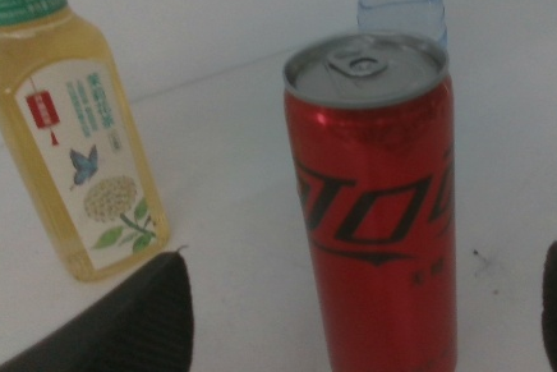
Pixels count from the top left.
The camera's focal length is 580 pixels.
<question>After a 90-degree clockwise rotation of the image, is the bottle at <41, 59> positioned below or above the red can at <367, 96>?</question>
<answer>above</answer>
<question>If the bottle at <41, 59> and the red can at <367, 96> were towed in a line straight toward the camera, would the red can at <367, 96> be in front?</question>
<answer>yes</answer>
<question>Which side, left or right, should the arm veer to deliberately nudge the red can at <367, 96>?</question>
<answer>right</answer>
